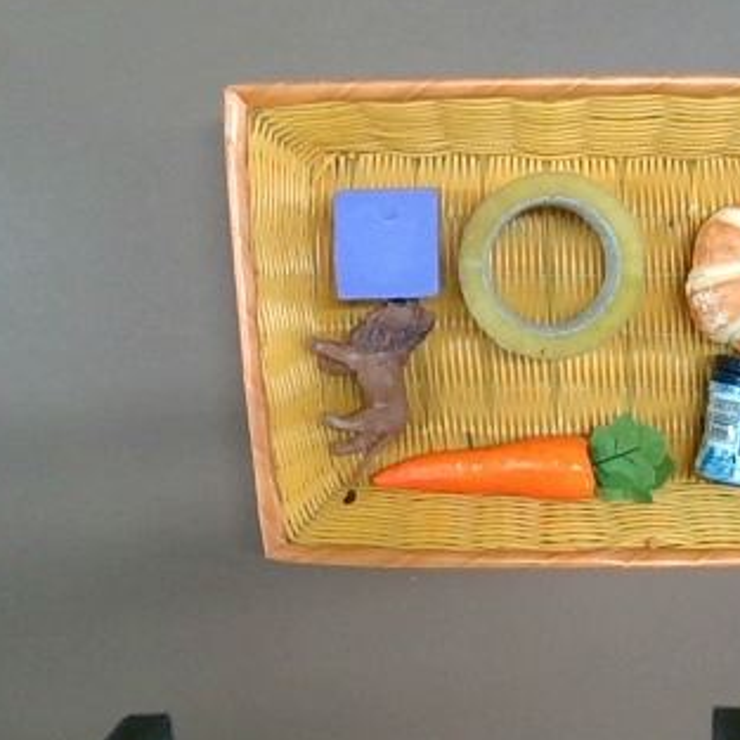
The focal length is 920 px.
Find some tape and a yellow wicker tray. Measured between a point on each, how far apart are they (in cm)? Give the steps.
Tape: pixel (556, 187), depth ≈ 56.5 cm
Yellow wicker tray: pixel (677, 145), depth ≈ 56.9 cm
Difference across the image ≈ 8.0 cm
Depth difference = 56.9 - 56.5 = 0.4 cm
Total distance = sqrt(difference across the image^2 + depth difference^2) = sqrt(8.0^2 + 0.4^2) = 8.0 cm
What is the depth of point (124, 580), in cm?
62.3
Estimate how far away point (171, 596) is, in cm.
62.4
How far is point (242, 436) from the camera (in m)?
0.611
